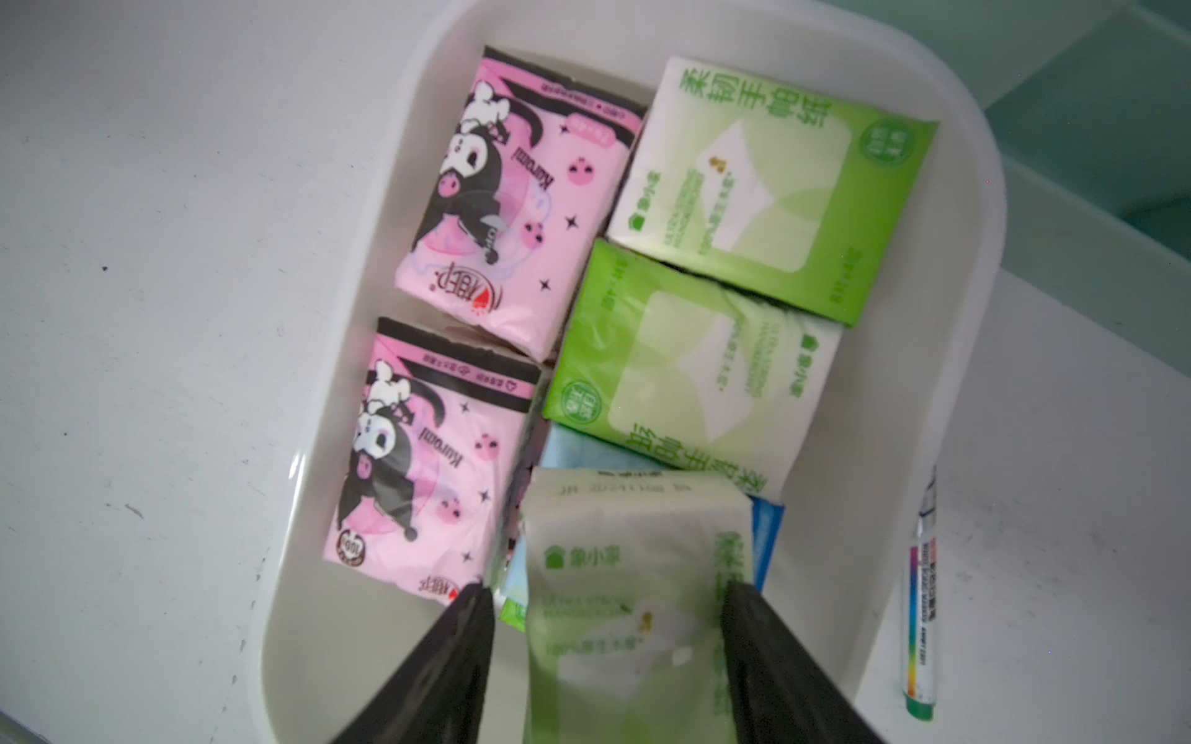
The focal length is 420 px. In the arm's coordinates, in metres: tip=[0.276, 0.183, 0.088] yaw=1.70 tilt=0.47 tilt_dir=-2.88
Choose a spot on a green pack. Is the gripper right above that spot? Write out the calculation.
Green pack: pixel (632, 555)
Where the gripper would land: (597, 608)
Offset right in the image ≈ 0.008 m
Offset up in the image ≈ 0.016 m
Image right, in the arm's axes = (cos(yaw), sin(yaw)) = (cos(1.70), sin(1.70)) = (-0.129, 0.992)
Image up, in the arm's axes = (-sin(yaw), cos(yaw)) = (-0.992, -0.129)
Move = offset right × image right + offset up × image up = 0.008 × (-0.129, 0.992) + 0.016 × (-0.992, -0.129) = (-0.017, 0.006) m
Goal = tip + move = (0.276, 0.183) + (-0.017, 0.006) = (0.259, 0.189) m
Distance to move = √((-0.017)² + 0.006²) = 0.018 m
Lined up (within 0.02 m)? 0.018 < 0.02, so yes
